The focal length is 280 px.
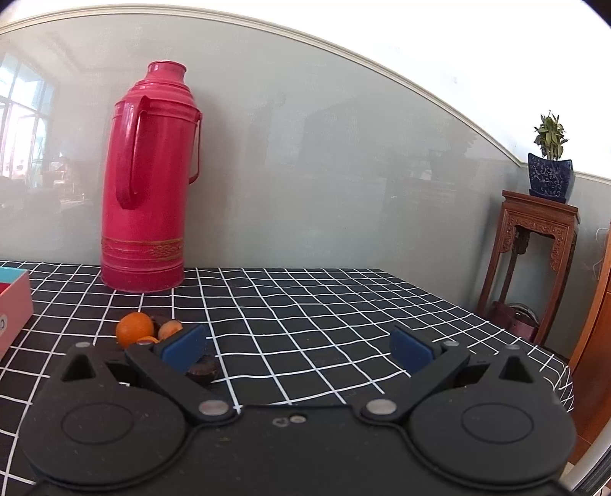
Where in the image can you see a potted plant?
(550, 168)

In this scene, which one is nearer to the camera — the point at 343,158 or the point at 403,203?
the point at 343,158

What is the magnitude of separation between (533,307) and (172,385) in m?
1.372

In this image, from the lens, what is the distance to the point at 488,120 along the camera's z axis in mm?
845

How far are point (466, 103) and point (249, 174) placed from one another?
0.831 meters

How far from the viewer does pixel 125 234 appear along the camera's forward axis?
0.340 metres

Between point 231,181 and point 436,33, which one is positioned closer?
point 231,181

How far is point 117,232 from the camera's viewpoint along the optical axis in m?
0.339

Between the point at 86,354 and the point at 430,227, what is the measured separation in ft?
2.841

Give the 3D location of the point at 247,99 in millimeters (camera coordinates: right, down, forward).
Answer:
(-100, -312, 488)

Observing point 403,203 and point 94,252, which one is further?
point 403,203

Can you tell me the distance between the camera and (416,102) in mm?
659

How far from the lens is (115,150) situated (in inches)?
12.16

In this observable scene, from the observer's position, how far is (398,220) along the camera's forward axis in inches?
28.43

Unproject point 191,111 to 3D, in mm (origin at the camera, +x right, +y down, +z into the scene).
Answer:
(-153, -212, 347)

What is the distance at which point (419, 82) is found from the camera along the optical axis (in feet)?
2.175

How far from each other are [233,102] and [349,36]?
365 millimetres

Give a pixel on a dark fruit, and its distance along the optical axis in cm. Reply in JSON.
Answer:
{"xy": [203, 371], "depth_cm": 21.2}

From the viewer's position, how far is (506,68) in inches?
33.58
